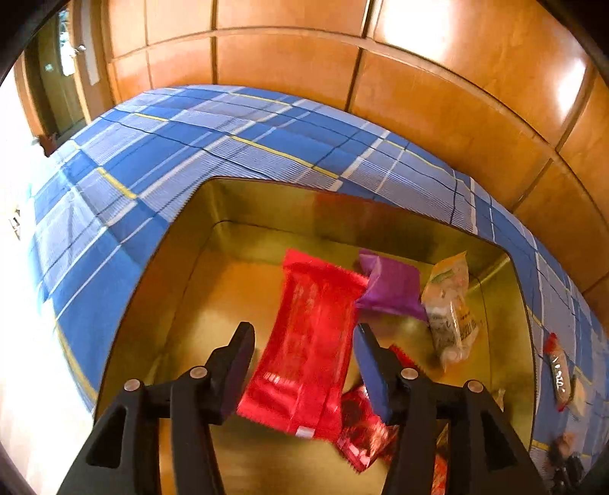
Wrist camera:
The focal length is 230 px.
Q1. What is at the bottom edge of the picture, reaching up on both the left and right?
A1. Black gripper fingers

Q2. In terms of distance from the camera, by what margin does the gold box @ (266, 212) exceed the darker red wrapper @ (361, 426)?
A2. Around 66 mm deeper.

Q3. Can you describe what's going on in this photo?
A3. A black two-fingered gripper reaches over a gold container of colourful wrapped snacks, which sits on a blue checked cloth beside a wooden panel.

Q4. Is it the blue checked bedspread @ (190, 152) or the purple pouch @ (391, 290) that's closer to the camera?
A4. I'd say the purple pouch.

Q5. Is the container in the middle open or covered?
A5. Open

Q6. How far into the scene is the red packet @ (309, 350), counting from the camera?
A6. 130 mm, roughly.

